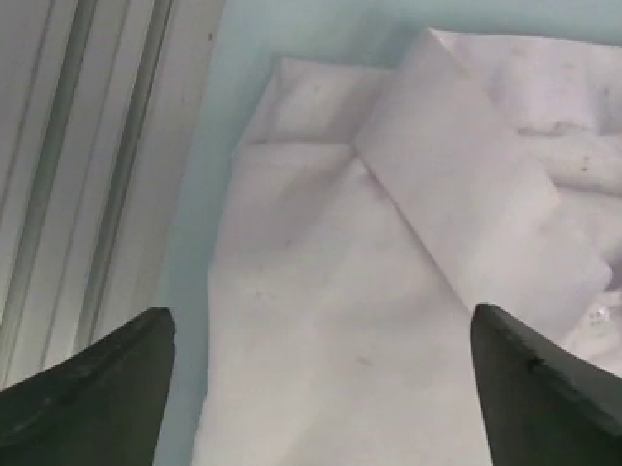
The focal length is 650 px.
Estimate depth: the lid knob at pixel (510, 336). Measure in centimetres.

I can't tell, because I don't see any lid knob.

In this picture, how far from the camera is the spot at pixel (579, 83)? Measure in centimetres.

roughly 25.2 centimeters

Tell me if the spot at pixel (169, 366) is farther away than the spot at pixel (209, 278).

no

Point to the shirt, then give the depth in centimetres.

(455, 341), 24.4 centimeters

